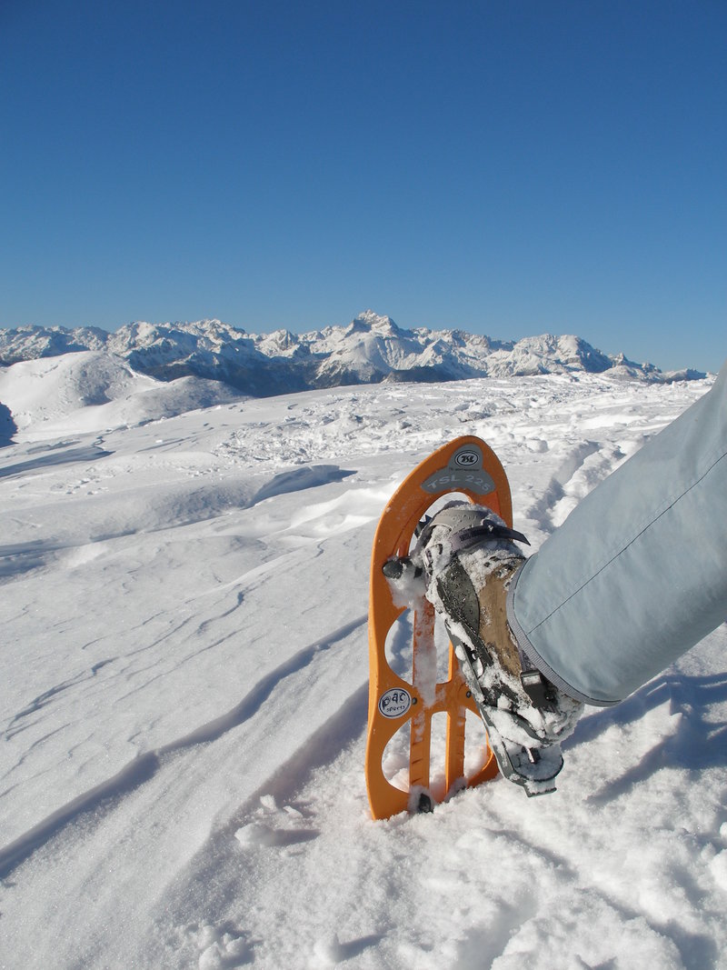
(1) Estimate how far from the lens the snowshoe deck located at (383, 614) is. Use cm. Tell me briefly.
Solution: The snowshoe deck located at (383, 614) appears at a camera distance of 85.5 centimeters.
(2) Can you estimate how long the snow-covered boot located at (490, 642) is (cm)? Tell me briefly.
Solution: The real-world length of the snow-covered boot located at (490, 642) comes to approximately 29.3 centimeters.
